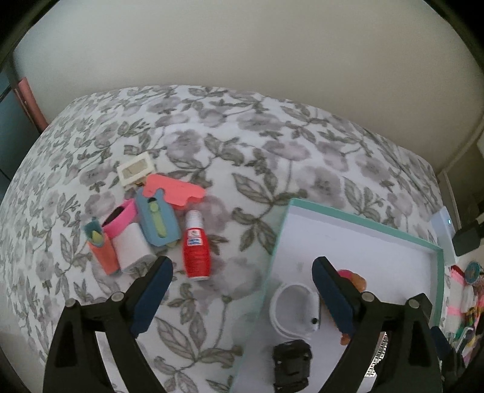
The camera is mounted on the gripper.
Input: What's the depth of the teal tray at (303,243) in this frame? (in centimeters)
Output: It's 19.7 cm away.
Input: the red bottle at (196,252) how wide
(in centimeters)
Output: 2.7 cm wide.
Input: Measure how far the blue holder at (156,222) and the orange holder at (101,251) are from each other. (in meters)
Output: My estimate is 0.069 m.
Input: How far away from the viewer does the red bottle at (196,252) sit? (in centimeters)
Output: Approximately 17.6 cm.
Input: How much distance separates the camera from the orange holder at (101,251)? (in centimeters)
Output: Maybe 13.6 cm.
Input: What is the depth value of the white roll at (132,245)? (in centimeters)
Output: Depth: 16.9 cm.
